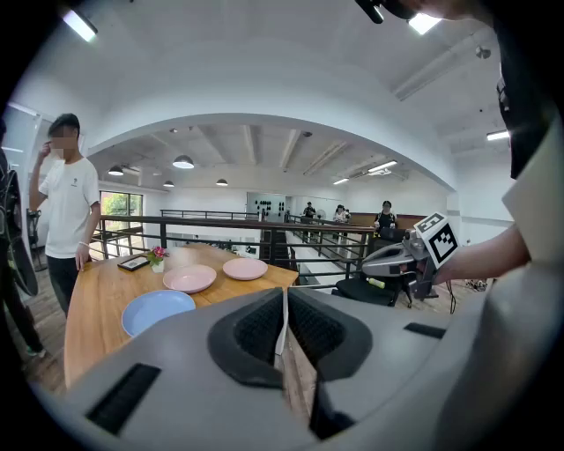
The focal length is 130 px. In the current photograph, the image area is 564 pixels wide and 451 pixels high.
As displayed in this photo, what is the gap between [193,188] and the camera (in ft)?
17.737

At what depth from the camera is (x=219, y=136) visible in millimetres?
3583

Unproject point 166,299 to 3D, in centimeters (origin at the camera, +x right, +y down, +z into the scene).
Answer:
(-41.6, 26.4, 35.4)

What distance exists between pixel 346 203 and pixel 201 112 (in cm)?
688.8

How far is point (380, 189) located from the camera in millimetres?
4703

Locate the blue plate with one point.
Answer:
(158, 311)

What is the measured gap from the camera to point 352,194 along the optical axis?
241.69 inches

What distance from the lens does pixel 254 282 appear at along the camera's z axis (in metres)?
0.607

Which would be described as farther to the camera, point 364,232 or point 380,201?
point 380,201

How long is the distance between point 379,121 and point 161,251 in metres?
2.628

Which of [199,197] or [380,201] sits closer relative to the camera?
[380,201]

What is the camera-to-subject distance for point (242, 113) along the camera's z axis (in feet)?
3.595

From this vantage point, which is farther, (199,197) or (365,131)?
(199,197)

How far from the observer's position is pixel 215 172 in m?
5.502

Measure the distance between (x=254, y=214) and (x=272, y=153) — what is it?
2.987 meters

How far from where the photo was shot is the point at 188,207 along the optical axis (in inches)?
217.04

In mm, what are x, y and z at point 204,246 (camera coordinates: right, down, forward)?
(-677, 177, 1064)

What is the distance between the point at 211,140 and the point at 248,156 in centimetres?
181.2
